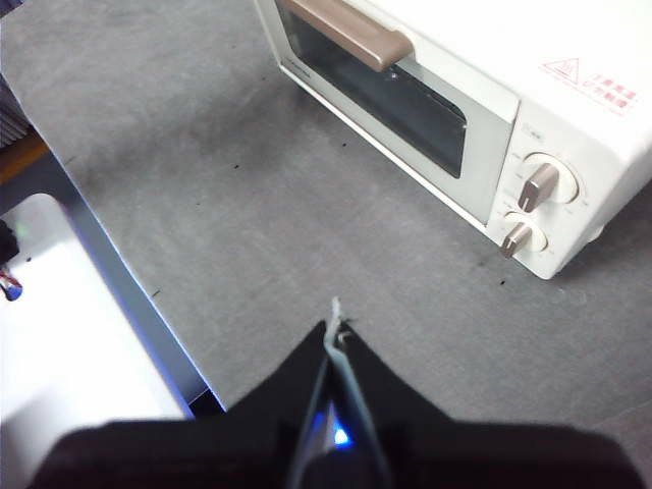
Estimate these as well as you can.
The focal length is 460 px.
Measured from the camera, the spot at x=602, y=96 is 0.232 m away.
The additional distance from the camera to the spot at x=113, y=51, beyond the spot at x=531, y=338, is 0.236 m.
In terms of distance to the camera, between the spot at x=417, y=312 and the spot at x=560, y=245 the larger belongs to the spot at x=417, y=312.
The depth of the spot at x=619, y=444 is 0.344 m.
